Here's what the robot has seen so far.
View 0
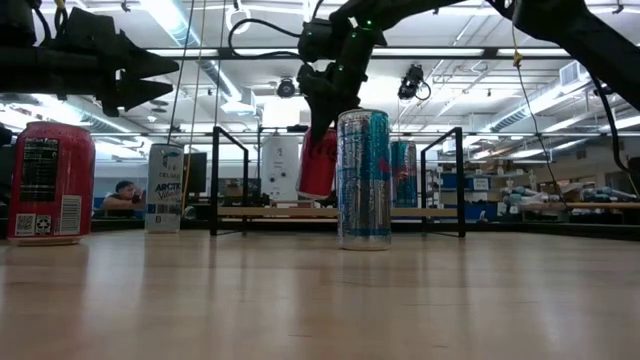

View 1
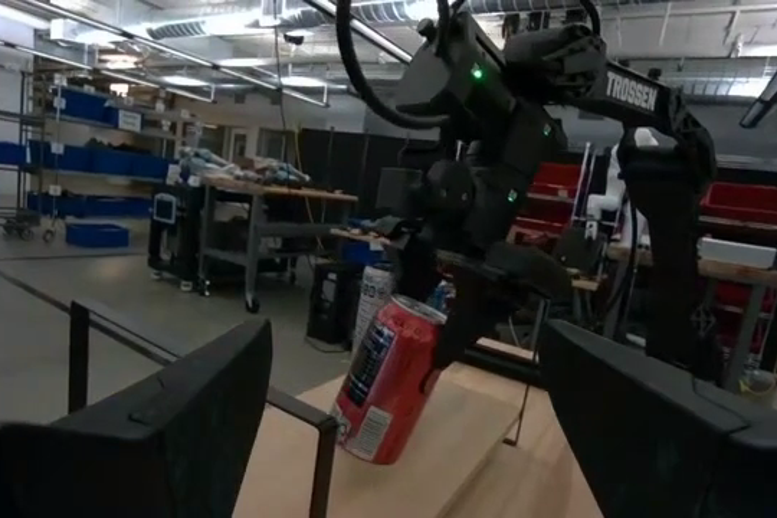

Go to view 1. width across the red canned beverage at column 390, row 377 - 63 mm.
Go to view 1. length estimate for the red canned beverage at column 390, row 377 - 124 mm.
